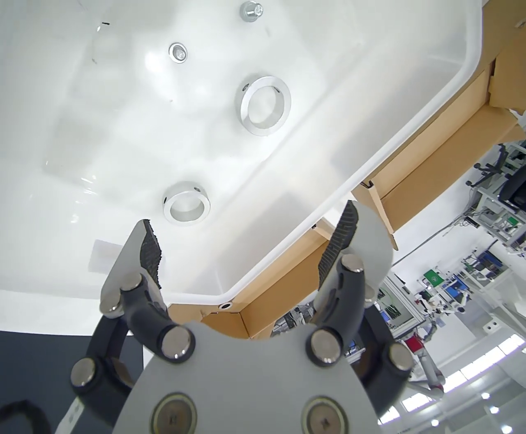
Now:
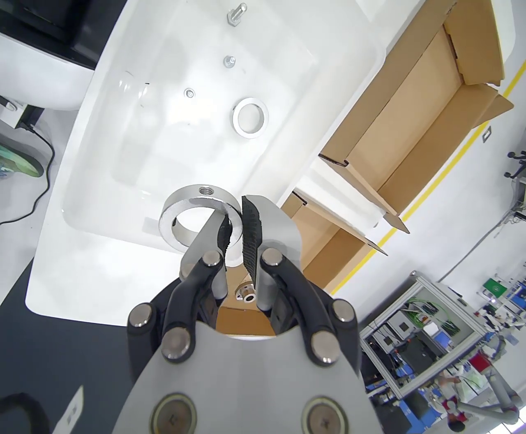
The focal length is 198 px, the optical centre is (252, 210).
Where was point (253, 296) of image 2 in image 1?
[230, 303]
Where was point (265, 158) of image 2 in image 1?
[271, 160]
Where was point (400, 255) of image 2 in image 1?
hidden
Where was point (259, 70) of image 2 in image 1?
[290, 37]
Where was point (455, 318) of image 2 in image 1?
[398, 304]
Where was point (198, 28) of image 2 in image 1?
out of view
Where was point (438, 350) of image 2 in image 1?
hidden
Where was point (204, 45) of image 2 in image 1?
out of view
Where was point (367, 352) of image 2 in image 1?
hidden
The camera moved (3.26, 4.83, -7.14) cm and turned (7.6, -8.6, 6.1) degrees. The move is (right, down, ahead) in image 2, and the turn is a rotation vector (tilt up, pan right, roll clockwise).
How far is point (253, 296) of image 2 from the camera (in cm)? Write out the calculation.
In image 1: (230, 303)
Lens distortion: small
With the camera's turn undone = (230, 303) rotated by (-7.6, 8.6, -6.1) degrees = (271, 338)
Parallax in y = 338 − 296 = 42 px
Pixels from centre = 338 − 210 = 128 px
Depth = (focal length × move down − pixels from centre × move ahead) ÷ parallax = (198 × 4.83 − 128 × (-7.14)) ÷ 42 = (956.34 − (-913.92)) ÷ 42 = 1870.26 ÷ 42 = 44.5 cm
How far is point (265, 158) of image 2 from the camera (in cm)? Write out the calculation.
In image 1: (271, 160)
Lens distortion: small
With the camera's turn undone = (271, 160) rotated by (-7.6, 8.6, -6.1) degrees = (297, 183)
Parallax in x = 297 − 265 = 32 px
Pixels from centre = 297 − 252 = 45 px
Depth = (focal length × move right − pixels from centre × move ahead) ÷ parallax = (198 × 3.26 − 45 × (-7.14)) ÷ 32 = (645.48 − (-321.3)) ÷ 32 = 966.78 ÷ 32 = 30.2 cm
